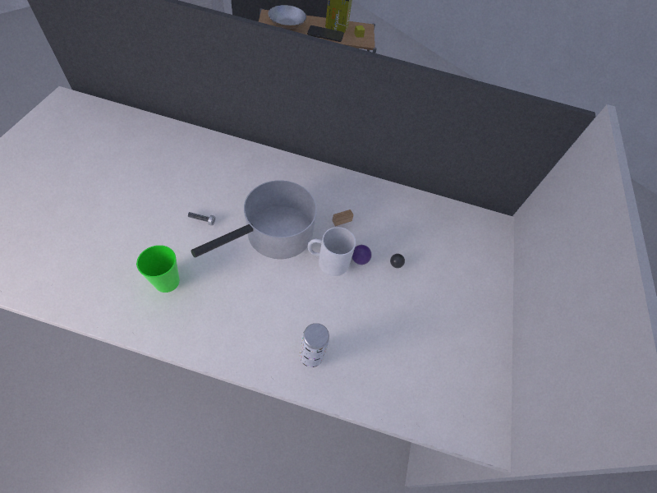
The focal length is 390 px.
Q1. Quick one: the pot at (275, 218) or the jar at (314, 344), which is farther out from the camera?
A1. The pot.

Q2. What's the distance to the ball at (361, 255) from the camera position? A rough figure will do.
A2. 109 centimeters.

Q3. How far is point (356, 252) from the ball at (361, 255)? A rough figure will do.
A3. 2 centimeters.

Q4. Quick check: how far is the pot at (275, 218) from the jar at (314, 344)? A rough figure will do.
A4. 47 centimeters.

